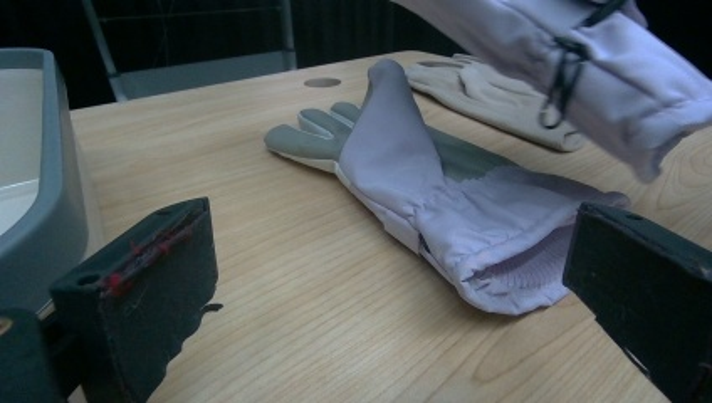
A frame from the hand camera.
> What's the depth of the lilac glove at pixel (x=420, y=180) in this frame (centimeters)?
21.1 centimeters from the camera.
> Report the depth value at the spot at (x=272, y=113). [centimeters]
Approximately 39.3 centimeters.
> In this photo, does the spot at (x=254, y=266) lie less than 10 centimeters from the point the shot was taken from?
No
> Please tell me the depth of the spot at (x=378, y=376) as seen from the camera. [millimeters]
About 139 millimeters from the camera.
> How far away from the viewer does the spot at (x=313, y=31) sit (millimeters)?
It's 1595 millimeters away.
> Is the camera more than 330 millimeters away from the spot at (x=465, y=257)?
No
